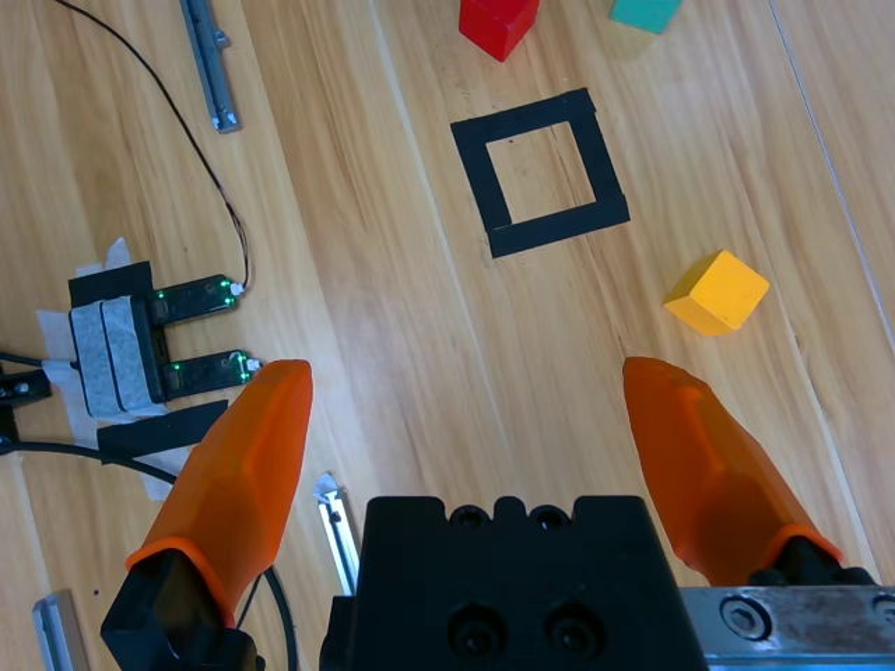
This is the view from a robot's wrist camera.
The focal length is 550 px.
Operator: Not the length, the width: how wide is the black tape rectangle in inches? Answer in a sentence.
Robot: Width-wise, the black tape rectangle comes in at 4.0 inches.
